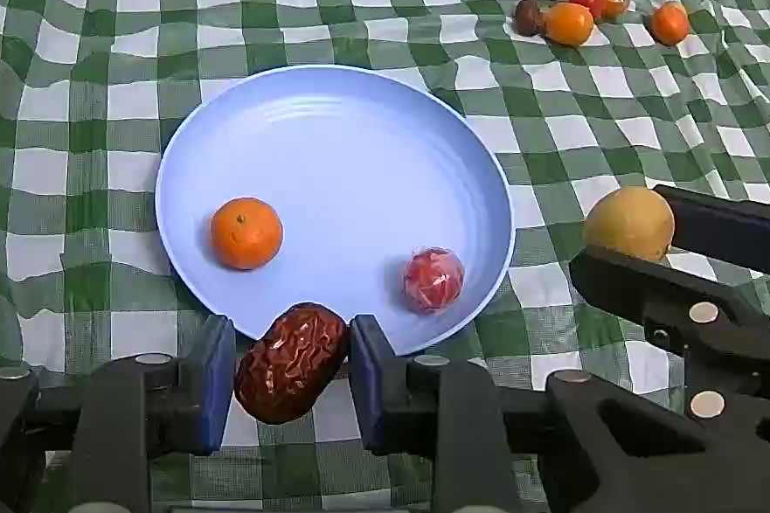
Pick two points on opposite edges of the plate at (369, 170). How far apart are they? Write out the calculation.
Real size ≈ 20.0 cm
Opposite edges: (157, 186), (512, 225)
Apparent size = √((512 - 157)² + (225 - 186)²) = 357 px
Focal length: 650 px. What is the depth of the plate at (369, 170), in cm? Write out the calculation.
Depth = focal length × real size / apparent size = 650 × 20.0 / 357 = 36.4 cm
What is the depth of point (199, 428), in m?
0.096
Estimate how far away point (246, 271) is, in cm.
34.0
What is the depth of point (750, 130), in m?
0.446
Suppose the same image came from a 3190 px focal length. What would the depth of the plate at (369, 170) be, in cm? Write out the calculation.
Depth = focal length × real size / apparent size = 3190 × 20.0 / 357 = 178.7 cm
